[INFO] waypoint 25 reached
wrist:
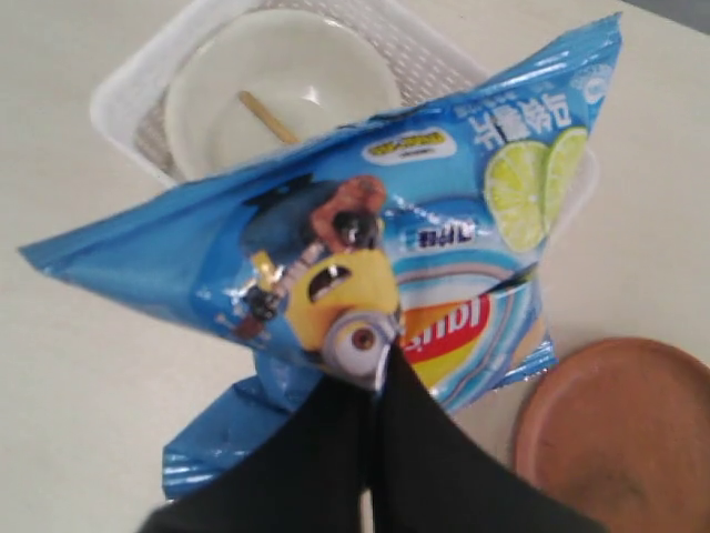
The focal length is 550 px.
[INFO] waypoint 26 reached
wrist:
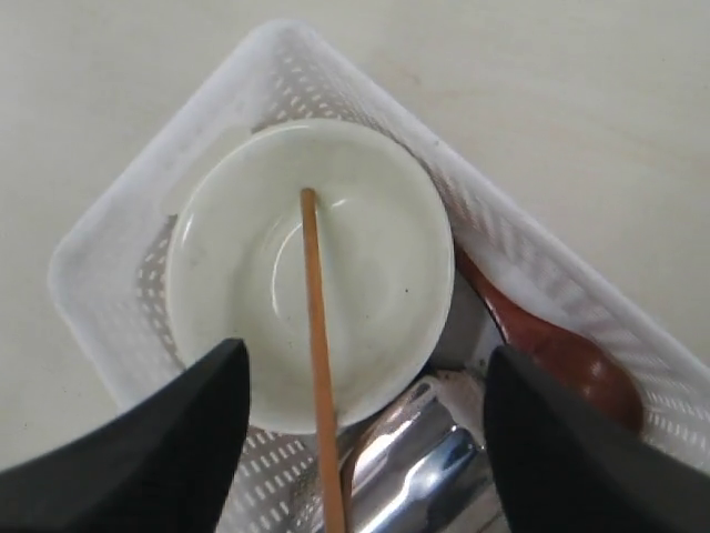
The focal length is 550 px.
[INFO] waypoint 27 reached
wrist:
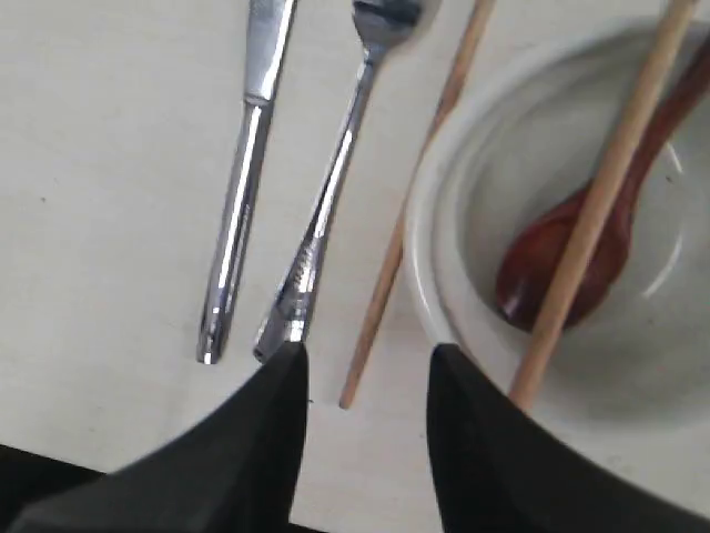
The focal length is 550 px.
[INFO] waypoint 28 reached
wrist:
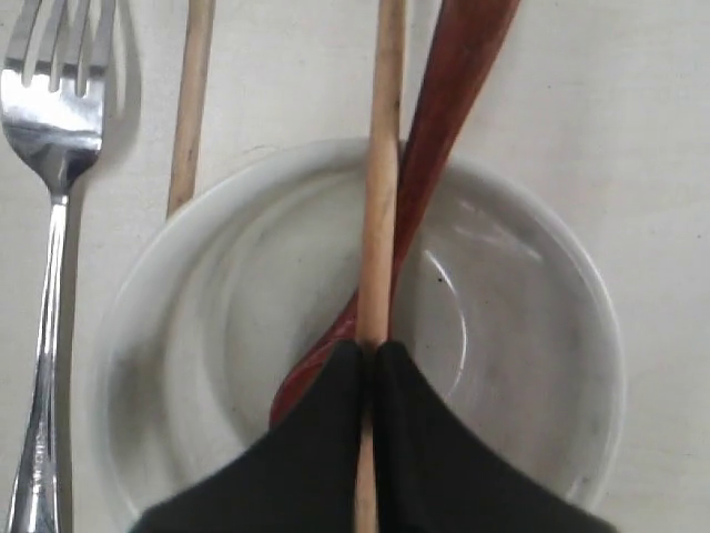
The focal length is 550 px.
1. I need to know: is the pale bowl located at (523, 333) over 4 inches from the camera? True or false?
True
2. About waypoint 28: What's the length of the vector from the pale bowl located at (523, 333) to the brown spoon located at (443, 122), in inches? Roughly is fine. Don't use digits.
Three inches
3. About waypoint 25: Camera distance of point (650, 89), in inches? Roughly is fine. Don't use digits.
Fifteen inches
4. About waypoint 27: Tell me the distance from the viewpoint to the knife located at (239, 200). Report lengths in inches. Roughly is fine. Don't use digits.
Nine inches
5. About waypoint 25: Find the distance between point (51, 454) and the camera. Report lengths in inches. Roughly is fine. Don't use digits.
Twelve inches
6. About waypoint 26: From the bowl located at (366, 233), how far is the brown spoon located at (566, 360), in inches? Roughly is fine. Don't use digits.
Four inches
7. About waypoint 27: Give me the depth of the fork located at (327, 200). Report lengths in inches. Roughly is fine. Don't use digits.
Nine inches
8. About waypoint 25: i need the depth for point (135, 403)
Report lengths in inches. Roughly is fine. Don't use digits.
Twelve inches
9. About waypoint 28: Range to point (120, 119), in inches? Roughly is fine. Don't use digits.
Seven inches
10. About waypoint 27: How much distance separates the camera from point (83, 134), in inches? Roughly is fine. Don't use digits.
Nine inches
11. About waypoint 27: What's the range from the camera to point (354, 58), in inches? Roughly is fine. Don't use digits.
Eight inches
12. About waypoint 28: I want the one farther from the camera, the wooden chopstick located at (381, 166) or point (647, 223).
Point (647, 223)
